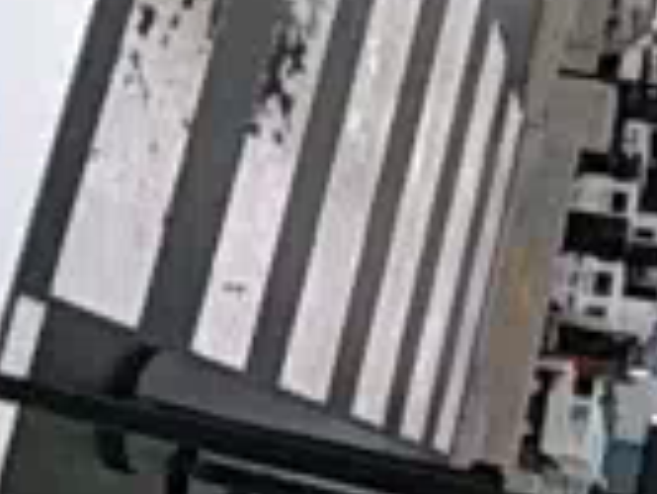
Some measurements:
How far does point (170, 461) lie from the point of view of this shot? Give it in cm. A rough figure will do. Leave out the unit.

285

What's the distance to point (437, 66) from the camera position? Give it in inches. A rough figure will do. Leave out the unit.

186

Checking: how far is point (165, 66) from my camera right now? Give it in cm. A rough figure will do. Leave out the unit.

245

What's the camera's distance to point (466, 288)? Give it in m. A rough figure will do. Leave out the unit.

6.34

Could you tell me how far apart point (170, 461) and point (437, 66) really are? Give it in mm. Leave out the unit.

2492

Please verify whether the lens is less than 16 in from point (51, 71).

Nope.

